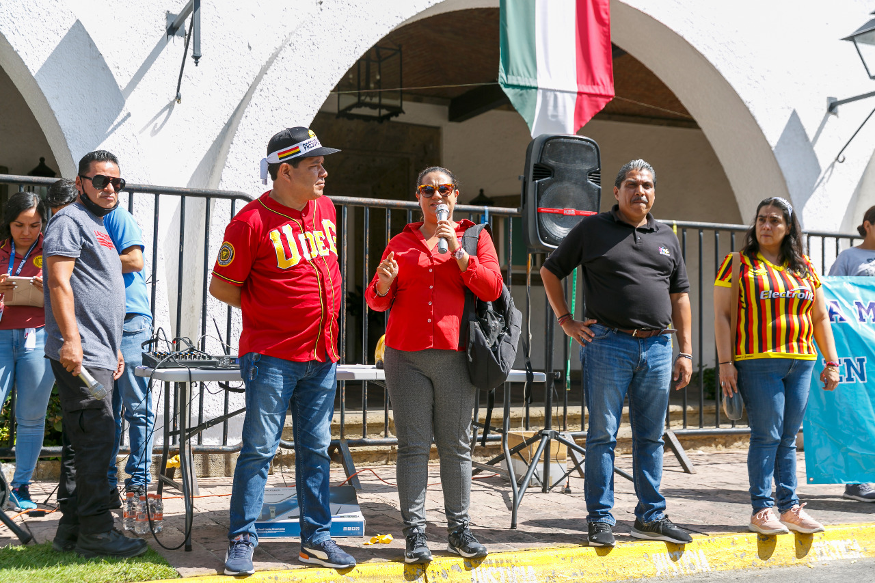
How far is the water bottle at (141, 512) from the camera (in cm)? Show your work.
Edge pixels: (140, 495), (142, 534)
Real span ≈ 20.5 cm
Span in pixels = √((142 − 140)² + (534 − 495)²) = 39 px
Focal length ≈ 790 px
Distance = focal length × real span / span in pixels = 790 × 20.5 / 39 = 415.3 cm
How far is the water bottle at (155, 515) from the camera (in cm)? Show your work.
Edge pixels: (154, 493), (157, 532)
Real span ≈ 20.7 cm
Span in pixels = √((157 − 154)² + (532 − 493)²) = 39 px
Distance = focal length × real span / span in pixels = 790 × 20.7 / 39 = 419.3 cm
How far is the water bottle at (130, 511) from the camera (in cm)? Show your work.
Edge pixels: (130, 492), (129, 530)
Real span ≈ 20.4 cm
Span in pixels = √((130 − 129)² + (530 − 492)²) = 38 px
Distance = focal length × real span / span in pixels = 790 × 20.4 / 38 = 424.1 cm
